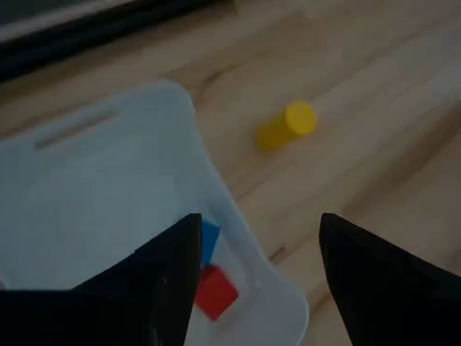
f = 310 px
Question: From the camera's view, would pushing the red cube located at (216, 291) on its right side make it slide toward the yellow cylinder located at (293, 125)?
Answer: No

Question: If the red cube located at (216, 291) and the yellow cylinder located at (293, 125) swapped places, on which side of the red cube located at (216, 291) would the yellow cylinder located at (293, 125) then be in the image, left or right?
Answer: Left

